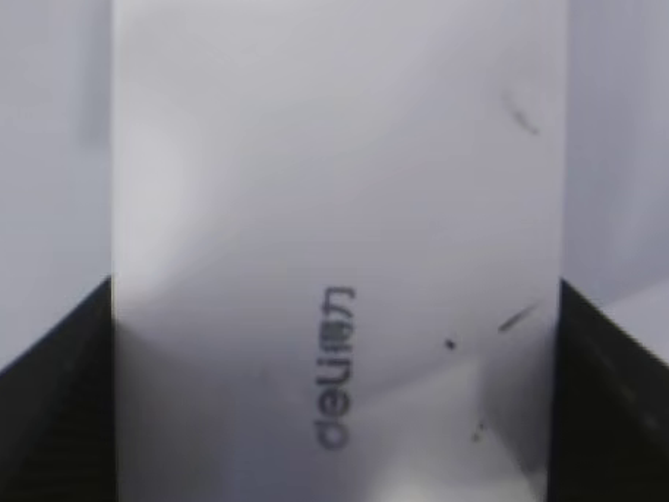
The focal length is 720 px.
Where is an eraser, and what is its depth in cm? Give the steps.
Location: (334, 205)
Edges: (113, 209), (561, 209)
Size in pixels = 561 - 113 = 448 px
Actual size: about 6.0 cm
Distance = focal length * actual size / size in pixels = 720 * 6.0 / 448 = 9.6 cm
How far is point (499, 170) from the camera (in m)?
0.096
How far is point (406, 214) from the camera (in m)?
0.096
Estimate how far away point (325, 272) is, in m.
0.096
